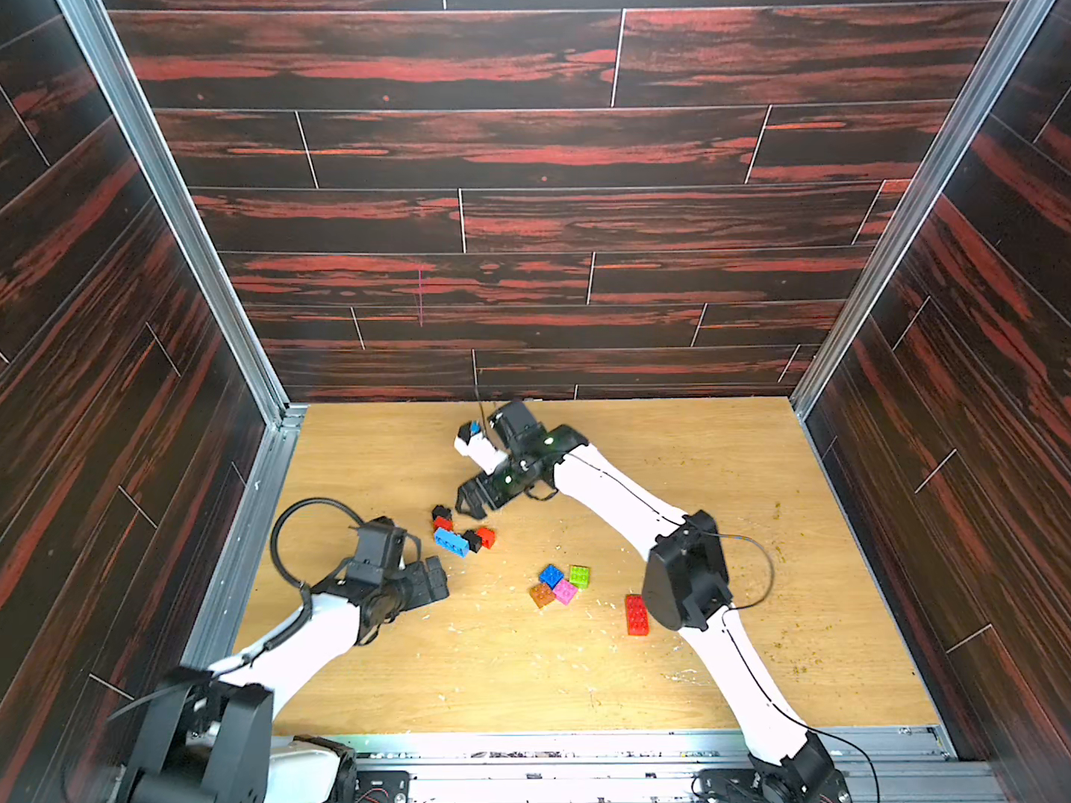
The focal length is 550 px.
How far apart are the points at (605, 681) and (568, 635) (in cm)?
9.2
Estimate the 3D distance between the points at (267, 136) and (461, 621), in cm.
80.6
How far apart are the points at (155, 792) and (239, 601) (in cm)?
58.7
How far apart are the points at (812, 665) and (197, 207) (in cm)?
124.6
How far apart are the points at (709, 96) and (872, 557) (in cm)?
83.6
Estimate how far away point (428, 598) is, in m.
0.81
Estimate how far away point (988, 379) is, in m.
0.76
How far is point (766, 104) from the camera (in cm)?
77.4
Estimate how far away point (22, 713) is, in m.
0.62
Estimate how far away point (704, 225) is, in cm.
91.9
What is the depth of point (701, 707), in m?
0.84
